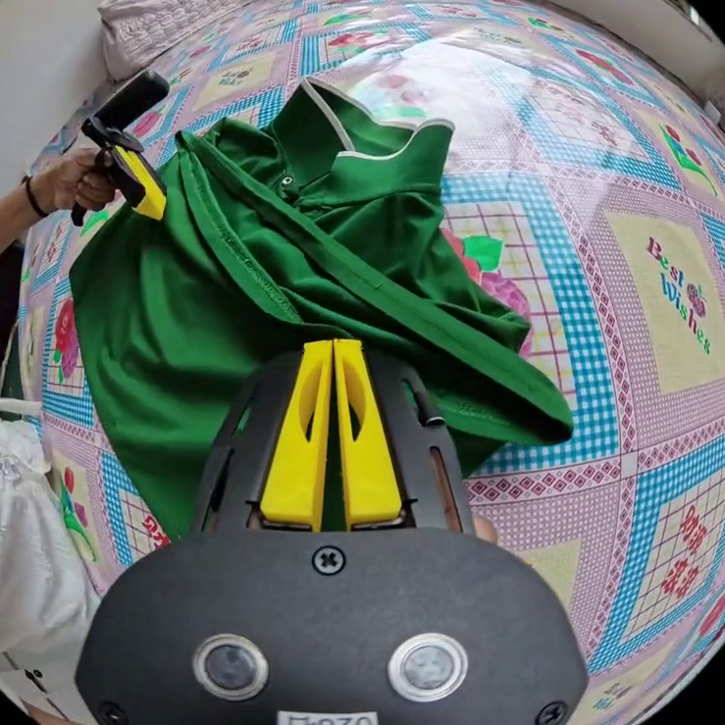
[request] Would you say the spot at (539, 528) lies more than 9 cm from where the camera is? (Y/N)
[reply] Y
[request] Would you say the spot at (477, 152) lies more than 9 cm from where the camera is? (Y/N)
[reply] Y
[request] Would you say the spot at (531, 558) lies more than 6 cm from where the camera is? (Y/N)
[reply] Y
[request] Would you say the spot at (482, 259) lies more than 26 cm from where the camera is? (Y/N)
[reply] N
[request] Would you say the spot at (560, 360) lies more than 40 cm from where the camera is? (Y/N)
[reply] N
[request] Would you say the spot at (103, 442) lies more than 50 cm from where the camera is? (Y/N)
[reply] N
